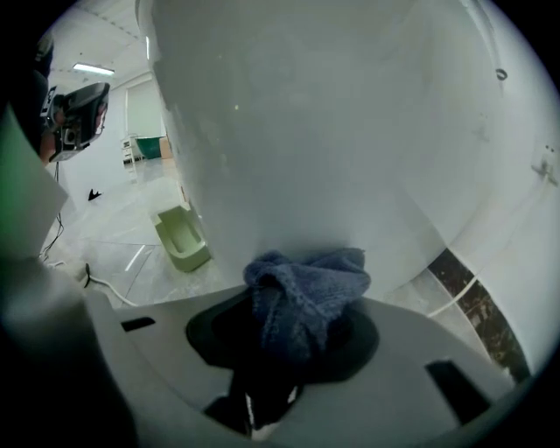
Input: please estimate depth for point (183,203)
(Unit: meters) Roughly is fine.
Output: about 0.28 m
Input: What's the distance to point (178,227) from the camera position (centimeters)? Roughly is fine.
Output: about 27 cm
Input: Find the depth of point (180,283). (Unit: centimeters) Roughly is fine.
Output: about 22 cm
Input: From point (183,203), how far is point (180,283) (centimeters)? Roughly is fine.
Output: about 18 cm
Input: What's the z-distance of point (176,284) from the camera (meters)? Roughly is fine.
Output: about 0.21 m
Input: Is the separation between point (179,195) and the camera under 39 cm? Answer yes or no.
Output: no
